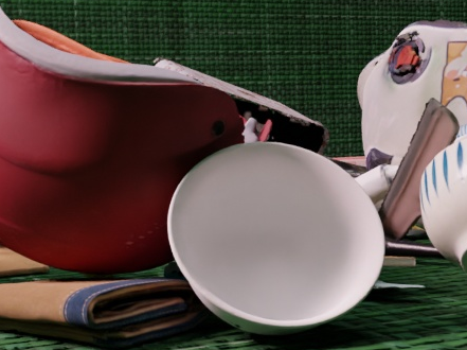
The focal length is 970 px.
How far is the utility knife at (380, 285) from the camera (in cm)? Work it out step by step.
Edges: (164, 267), (413, 289)
True size across the line of sight: about 17.1 cm
Size in pixels = sqrt((413 - 164)^2 + (289 - 267)^2) = 250 px
Distance = focal length * true size / size in pixels = 970 * 17.1 / 250 = 66.3 cm
